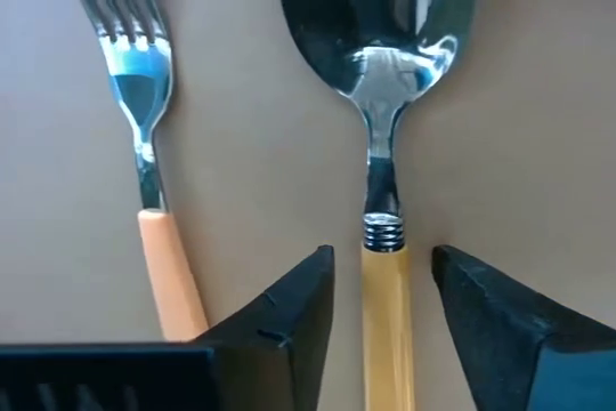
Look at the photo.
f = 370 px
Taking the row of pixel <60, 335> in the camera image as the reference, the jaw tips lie above it.
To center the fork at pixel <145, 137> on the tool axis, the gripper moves 7.1 cm to the left and 3.7 cm up.
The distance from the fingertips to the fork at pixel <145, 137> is 8.0 cm.
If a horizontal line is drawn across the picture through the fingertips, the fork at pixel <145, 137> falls above it.
